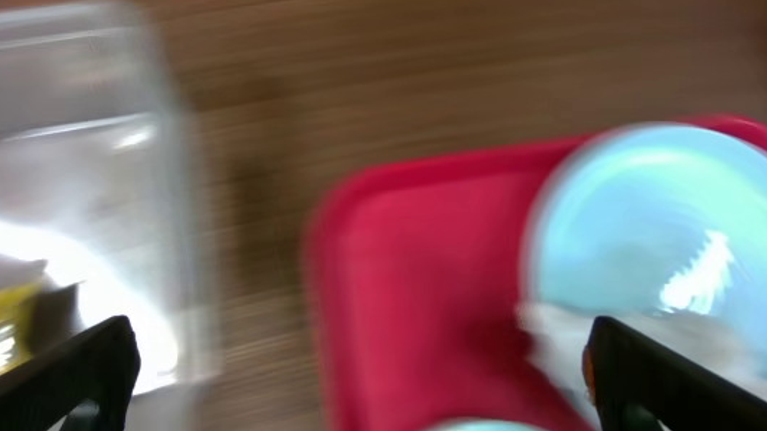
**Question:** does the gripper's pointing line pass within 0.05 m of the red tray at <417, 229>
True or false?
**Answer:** false

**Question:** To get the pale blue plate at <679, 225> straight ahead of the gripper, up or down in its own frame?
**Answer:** down

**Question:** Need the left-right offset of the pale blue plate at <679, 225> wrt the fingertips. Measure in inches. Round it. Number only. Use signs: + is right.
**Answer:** +7

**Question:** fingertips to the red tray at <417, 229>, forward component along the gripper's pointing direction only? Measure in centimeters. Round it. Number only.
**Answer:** 16

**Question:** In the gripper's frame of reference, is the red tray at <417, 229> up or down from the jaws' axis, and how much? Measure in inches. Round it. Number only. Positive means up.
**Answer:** -3

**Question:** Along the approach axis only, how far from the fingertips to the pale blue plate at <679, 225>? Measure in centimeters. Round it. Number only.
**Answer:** 16

